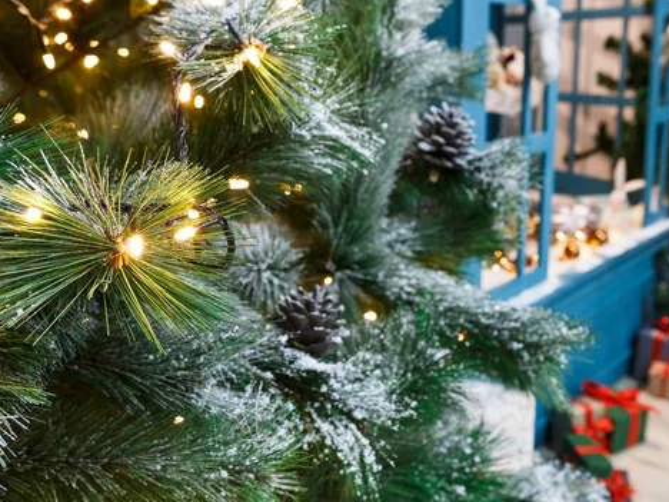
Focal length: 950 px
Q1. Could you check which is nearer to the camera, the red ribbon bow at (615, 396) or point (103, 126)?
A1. Point (103, 126).

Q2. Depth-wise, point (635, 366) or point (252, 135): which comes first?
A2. Point (252, 135).

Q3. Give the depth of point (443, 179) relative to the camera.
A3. Around 1.30 meters.

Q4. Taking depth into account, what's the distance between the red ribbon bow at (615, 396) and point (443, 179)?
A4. Around 1.10 meters.

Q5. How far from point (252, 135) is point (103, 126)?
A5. Around 0.19 meters.

